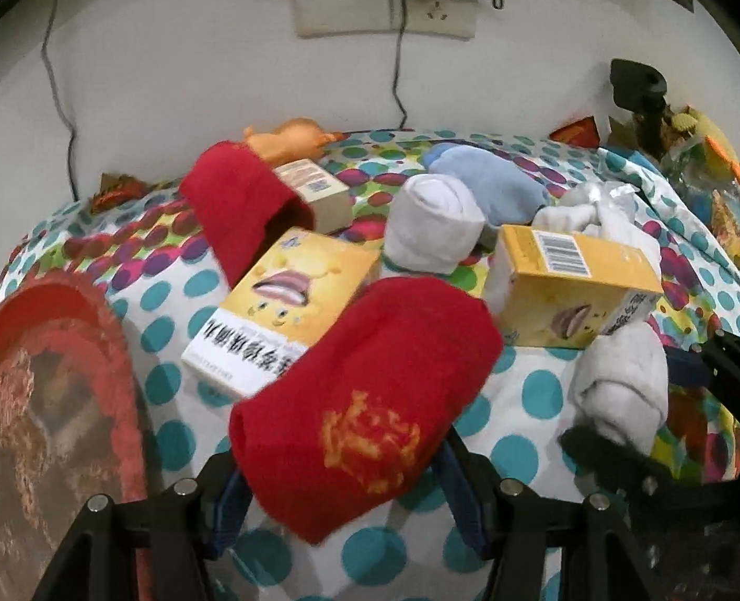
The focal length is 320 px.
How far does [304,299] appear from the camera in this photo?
0.127m

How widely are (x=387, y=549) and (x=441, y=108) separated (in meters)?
0.373

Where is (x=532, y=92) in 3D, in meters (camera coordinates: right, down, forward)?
(0.195, -0.253, 0.287)

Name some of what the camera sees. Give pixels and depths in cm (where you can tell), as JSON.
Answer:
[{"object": "polka-dot tablecloth", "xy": [363, 555], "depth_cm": 9.0}, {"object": "red round tray", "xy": [34, 435]}, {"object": "small box", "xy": [312, 185], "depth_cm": 18.5}]

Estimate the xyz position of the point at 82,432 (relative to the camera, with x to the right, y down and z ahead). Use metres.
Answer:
(-0.158, 0.067, 0.112)

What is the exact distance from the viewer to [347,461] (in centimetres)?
7.2

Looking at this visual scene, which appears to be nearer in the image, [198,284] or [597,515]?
[597,515]

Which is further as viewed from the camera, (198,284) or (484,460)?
(198,284)

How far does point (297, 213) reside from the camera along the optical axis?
6.40 inches

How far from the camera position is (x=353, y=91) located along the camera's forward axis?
0.891 ft

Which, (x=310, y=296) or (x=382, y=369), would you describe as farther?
(x=310, y=296)

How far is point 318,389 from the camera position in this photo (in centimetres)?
8.3

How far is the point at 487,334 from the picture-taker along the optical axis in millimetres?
108

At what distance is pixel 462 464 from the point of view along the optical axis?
83 mm

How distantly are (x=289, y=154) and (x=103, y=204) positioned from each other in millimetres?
229

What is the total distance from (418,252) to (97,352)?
0.200 metres

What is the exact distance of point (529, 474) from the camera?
10.8cm

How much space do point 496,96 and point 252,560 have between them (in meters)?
0.434
